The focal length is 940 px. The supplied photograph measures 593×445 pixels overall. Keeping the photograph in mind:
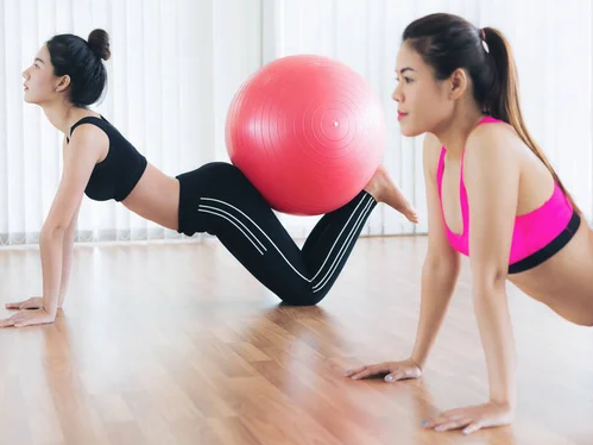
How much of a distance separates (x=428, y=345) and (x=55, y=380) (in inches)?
34.7

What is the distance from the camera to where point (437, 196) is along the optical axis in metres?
2.07

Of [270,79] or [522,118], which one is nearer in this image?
[522,118]

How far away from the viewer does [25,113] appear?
4.54 meters

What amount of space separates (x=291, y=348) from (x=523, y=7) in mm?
3295

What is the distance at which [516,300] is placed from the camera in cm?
326

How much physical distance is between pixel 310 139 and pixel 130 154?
22.7 inches

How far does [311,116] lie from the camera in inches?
112

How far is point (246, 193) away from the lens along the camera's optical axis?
3.00 meters

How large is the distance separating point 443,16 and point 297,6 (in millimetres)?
3081

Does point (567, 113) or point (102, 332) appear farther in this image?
point (567, 113)

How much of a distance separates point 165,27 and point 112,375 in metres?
2.78

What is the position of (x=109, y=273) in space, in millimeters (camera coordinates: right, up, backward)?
(-758, -205, -3816)

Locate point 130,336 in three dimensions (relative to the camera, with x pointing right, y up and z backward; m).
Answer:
(-0.48, -0.33, -2.69)

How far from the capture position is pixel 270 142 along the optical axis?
2.87 m

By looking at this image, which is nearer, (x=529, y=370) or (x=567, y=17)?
(x=529, y=370)

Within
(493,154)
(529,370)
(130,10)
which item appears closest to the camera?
(493,154)

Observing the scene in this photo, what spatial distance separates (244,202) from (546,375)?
3.72ft

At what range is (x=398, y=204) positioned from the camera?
318 centimetres

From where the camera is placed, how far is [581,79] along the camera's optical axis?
528 cm

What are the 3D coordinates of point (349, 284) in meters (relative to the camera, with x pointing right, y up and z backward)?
(0.20, -0.24, -3.57)

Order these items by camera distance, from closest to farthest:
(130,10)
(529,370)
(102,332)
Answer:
1. (529,370)
2. (102,332)
3. (130,10)

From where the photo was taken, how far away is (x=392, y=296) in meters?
3.34
